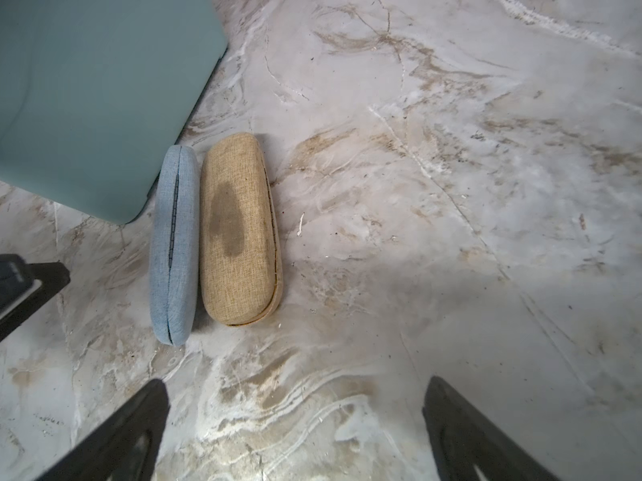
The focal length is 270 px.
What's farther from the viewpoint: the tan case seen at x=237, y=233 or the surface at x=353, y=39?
The surface at x=353, y=39.
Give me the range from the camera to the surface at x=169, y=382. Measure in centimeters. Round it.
21 centimeters.
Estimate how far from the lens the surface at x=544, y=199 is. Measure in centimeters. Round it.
18 centimeters.
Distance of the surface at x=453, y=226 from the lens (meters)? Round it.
0.19 meters.
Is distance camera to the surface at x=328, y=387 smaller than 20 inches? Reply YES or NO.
YES.
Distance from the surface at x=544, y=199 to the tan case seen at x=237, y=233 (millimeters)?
203 millimeters.
